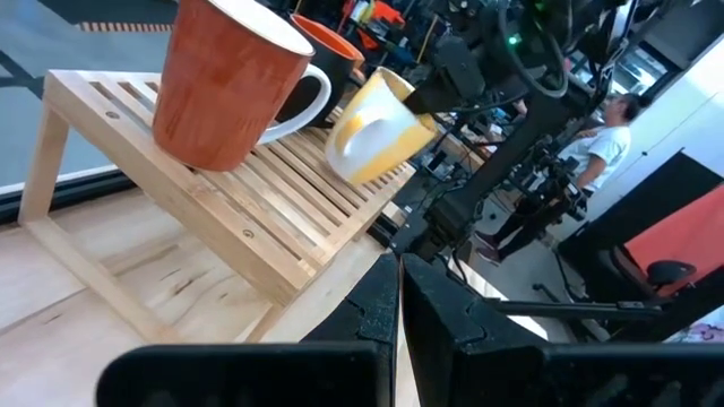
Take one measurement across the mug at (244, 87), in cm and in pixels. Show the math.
Actual size ≈ 12.9 cm
Edge pixels: (162, 71), (324, 104)
Size in pixels = √((324 − 162)² + (104 − 71)²) = 165 px
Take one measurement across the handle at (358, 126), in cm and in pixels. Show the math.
Actual size ≈ 6.2 cm
Edge pixels: (336, 149), (376, 109)
Size in pixels = √((376 − 336)² + (149 − 109)²) = 57 px
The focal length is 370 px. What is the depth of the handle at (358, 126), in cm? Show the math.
Depth = focal length × actual size ÷ size in pixels = 370 × 6.2 ÷ 57 = 40.2 cm
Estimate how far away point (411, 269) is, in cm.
9.2
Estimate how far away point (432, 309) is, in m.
0.071
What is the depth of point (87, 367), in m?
0.302
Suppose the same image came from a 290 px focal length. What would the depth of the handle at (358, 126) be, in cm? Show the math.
Depth = focal length × actual size ÷ size in pixels = 290 × 6.2 ÷ 57 = 31.5 cm
